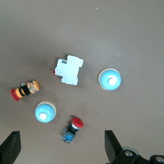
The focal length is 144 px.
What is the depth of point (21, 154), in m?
0.49
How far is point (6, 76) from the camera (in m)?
0.43
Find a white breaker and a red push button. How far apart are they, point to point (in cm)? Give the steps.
White breaker: pixel (69, 69), depth ~ 39.0 cm
Red push button: pixel (73, 130), depth ~ 42.7 cm
Offset in the image plane ~ 17.8 cm
Depth offset = 42.7 - 39.0 = 3.7 cm
Straight-line distance = sqrt(offset in the image plane**2 + depth offset**2) = sqrt(17.8**2 + 3.7**2) = 18.2 cm
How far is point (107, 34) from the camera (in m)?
0.40
